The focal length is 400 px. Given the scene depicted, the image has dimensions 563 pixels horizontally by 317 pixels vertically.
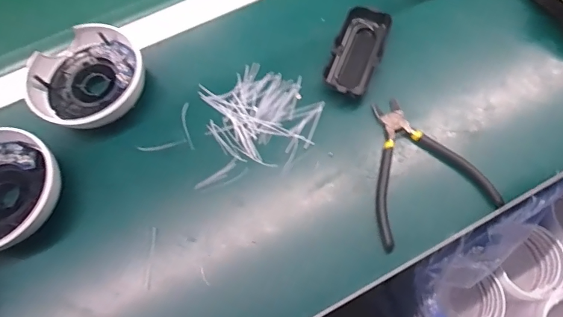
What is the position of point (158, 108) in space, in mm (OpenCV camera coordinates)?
(-134, -55, 445)

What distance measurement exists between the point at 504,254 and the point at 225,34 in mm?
480

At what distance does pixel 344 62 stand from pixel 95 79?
0.902ft

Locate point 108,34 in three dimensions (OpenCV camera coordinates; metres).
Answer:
(-0.189, -0.137, 0.444)

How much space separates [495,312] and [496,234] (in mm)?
158

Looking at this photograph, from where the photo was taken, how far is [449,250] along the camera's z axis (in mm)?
526

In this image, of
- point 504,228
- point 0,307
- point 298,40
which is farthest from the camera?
point 504,228

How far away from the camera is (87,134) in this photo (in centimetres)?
42.9

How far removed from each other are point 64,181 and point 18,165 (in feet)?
0.15

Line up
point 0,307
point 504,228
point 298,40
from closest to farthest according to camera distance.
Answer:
point 0,307 → point 298,40 → point 504,228

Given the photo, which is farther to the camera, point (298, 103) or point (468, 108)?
point (468, 108)

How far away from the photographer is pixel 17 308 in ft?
1.29

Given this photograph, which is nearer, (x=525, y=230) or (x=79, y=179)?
(x=79, y=179)

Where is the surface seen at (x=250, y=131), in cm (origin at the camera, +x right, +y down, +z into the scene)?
(-3.2, -2.9, 42.5)

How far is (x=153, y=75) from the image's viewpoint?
1.472ft

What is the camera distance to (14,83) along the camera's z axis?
485 millimetres

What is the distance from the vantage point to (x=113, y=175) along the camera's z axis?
1.384ft

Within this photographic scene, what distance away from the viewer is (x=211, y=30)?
47.2cm

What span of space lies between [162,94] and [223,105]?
7.1 cm

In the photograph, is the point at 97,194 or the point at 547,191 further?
the point at 547,191

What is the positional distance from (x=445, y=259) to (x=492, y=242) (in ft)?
0.24

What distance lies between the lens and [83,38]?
1.478ft

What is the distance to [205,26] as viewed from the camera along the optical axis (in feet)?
1.55
